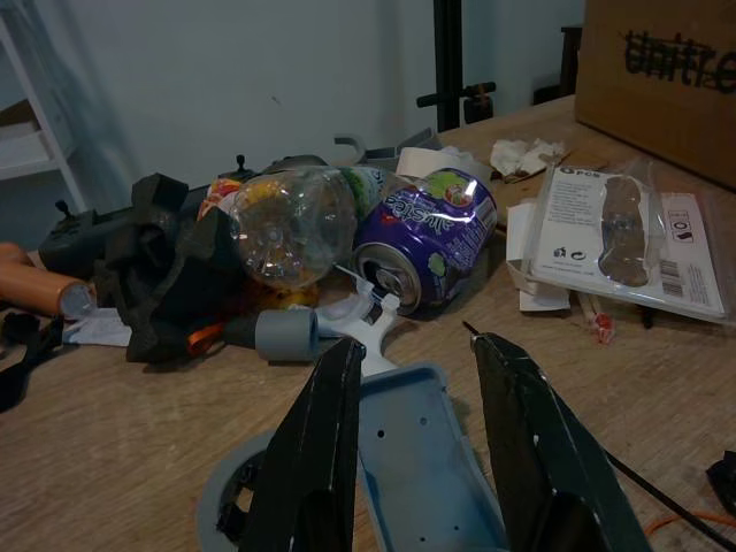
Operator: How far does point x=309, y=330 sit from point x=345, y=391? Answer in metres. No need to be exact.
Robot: Around 0.16 metres, point to point.
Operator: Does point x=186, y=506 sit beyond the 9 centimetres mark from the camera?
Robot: Yes.
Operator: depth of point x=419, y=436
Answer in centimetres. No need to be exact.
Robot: Roughly 19 centimetres.
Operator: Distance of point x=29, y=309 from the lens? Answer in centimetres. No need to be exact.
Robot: Roughly 33 centimetres.
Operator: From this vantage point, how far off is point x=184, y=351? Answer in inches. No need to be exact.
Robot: Around 10 inches.
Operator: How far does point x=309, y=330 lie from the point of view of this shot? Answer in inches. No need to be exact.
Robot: It's roughly 10 inches from the lens.
